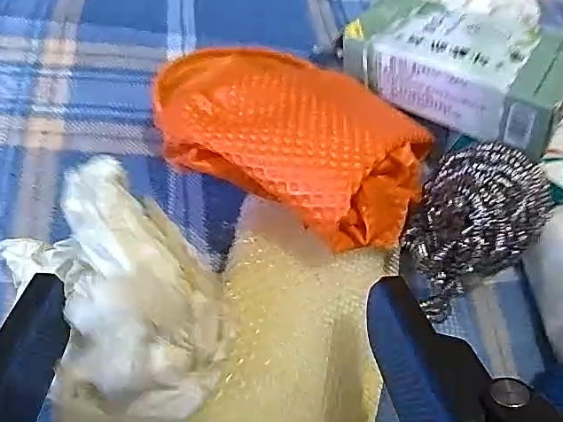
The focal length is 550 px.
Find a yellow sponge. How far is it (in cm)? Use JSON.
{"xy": [292, 404], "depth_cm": 11.7}
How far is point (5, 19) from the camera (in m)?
0.20
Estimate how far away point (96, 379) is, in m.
0.10
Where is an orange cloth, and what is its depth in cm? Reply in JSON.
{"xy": [302, 136], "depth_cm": 14.2}
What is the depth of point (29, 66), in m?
0.19
